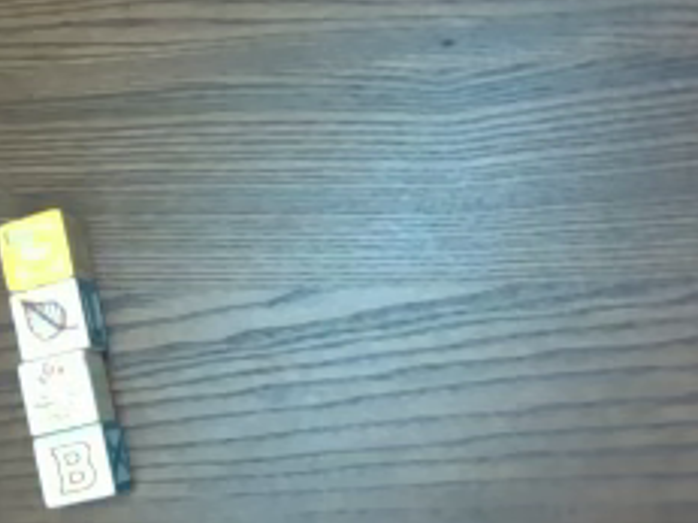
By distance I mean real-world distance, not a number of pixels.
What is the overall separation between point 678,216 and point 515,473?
0.117m

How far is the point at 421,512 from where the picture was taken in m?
0.405

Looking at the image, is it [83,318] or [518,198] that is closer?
[83,318]

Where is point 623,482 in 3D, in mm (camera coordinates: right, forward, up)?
(101, 404, -85)

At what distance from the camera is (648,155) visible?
0.420m

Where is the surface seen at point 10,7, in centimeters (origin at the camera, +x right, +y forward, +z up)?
(-15.7, 44.1, 12.0)

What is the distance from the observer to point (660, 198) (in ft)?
1.369

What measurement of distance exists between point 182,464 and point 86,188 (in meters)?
0.129

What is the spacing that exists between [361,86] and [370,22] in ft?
0.091

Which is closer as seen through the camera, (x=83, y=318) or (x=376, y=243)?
(x=83, y=318)

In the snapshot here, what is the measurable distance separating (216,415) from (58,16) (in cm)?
19.6

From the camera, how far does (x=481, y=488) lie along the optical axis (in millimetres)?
405

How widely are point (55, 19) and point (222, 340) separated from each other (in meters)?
0.167

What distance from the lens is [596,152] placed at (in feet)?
1.380

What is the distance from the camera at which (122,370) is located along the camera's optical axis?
41.6 centimetres

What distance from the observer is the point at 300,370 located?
414 mm

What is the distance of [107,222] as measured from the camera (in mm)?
426

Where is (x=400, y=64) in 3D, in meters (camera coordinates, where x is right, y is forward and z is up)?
(0.019, 0.429, 0.082)

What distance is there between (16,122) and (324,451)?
20.2 cm

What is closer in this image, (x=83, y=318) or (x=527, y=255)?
(x=83, y=318)

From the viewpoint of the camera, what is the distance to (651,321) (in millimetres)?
411
